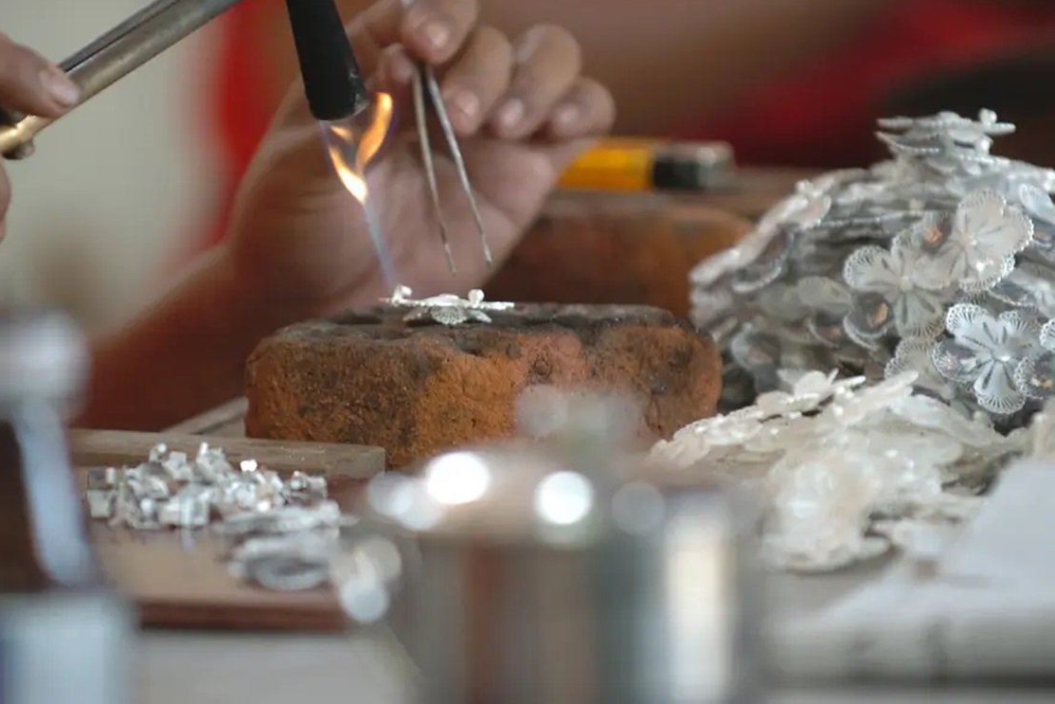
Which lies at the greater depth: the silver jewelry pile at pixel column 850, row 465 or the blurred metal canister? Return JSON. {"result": "silver jewelry pile"}
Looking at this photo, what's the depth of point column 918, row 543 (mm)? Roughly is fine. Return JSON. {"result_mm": 678}
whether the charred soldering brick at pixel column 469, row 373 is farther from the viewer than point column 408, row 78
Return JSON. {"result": false}
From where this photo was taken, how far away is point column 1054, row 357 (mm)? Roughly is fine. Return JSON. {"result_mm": 796}
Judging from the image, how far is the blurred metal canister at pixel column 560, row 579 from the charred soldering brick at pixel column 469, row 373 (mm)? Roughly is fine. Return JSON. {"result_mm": 263}
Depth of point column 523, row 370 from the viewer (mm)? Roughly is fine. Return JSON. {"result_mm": 789}
